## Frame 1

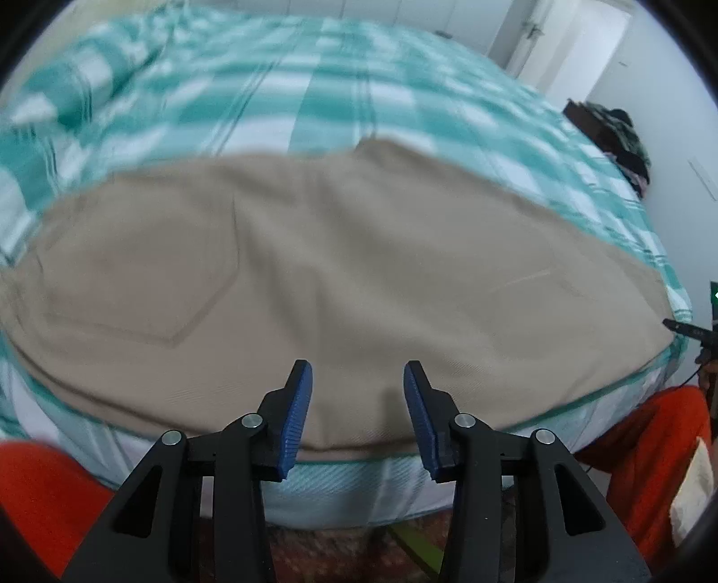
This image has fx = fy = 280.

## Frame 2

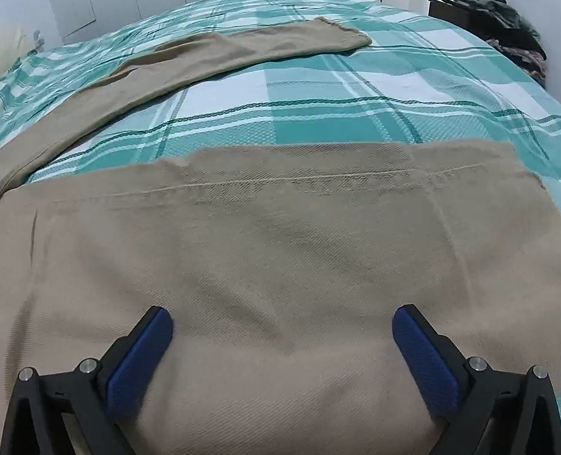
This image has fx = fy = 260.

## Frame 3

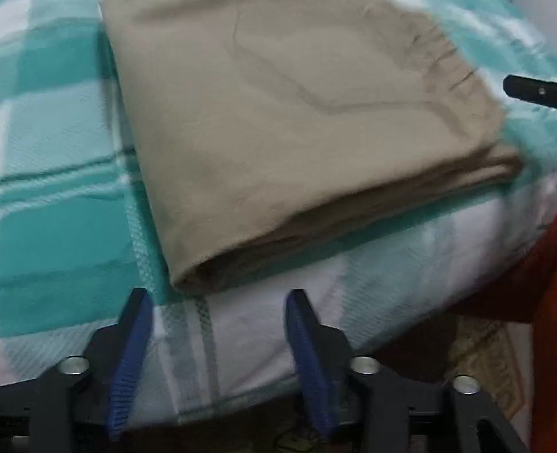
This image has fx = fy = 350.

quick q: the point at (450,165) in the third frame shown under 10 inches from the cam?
Yes
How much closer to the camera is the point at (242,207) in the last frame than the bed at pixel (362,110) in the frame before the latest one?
1.2 inches
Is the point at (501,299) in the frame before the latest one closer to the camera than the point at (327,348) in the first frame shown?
Yes
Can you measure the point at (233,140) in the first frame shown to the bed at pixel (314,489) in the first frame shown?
Around 12.6 inches
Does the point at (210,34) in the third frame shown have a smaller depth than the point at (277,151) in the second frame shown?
No
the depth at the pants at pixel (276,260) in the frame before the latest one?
Around 4.1 inches
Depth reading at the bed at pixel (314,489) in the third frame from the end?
Around 4.5 inches
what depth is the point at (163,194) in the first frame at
Around 6.9 inches
